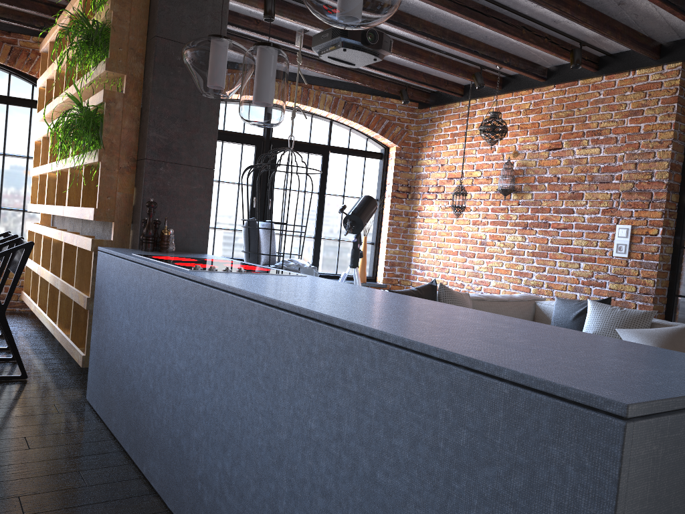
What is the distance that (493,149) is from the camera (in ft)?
19.4

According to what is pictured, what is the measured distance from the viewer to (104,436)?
2727 millimetres

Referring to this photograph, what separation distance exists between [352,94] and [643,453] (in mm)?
6234

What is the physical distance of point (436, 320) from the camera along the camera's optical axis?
1411 millimetres

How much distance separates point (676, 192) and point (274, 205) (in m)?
40.3

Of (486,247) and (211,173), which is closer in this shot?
(211,173)

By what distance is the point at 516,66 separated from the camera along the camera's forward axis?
16.9 ft

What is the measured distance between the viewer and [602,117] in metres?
4.97

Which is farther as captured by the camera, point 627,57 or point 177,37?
point 627,57

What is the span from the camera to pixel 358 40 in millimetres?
3606

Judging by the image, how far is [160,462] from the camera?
2175 mm

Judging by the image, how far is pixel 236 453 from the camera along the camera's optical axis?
65.6 inches

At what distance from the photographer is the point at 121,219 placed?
3.37m

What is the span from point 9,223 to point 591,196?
40987 mm

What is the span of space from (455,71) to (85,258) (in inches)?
142

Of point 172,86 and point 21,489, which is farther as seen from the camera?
point 172,86

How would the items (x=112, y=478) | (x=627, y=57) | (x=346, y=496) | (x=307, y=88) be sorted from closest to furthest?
(x=346, y=496)
(x=112, y=478)
(x=627, y=57)
(x=307, y=88)

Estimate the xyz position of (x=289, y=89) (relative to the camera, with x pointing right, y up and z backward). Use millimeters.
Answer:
(-574, 1850, -6401)

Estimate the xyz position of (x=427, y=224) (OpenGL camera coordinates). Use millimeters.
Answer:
(950, 407, -6658)

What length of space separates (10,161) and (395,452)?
43.3 m

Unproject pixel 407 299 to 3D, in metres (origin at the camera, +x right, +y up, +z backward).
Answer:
(0.21, -0.12, -1.88)

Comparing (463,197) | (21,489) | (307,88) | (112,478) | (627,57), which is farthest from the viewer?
(307,88)

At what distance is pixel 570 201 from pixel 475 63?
60.2 inches
